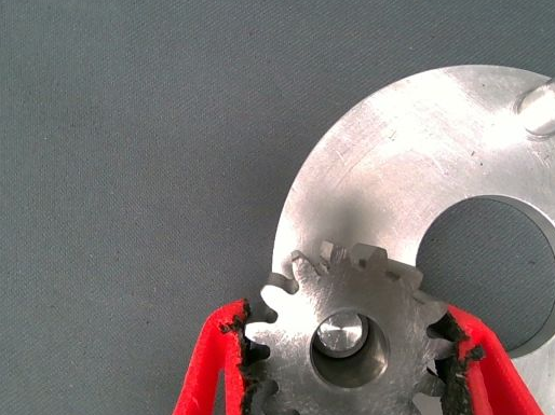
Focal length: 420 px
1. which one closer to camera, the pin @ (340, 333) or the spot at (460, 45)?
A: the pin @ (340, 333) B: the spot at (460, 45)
A
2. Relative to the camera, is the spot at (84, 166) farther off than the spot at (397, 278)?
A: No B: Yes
B
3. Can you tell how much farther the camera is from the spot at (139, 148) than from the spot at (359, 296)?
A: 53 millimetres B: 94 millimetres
A
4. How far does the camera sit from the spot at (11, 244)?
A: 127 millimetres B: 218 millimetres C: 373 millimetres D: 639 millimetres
A
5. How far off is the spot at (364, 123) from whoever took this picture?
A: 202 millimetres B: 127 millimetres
B
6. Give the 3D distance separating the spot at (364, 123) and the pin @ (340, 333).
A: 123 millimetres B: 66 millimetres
B
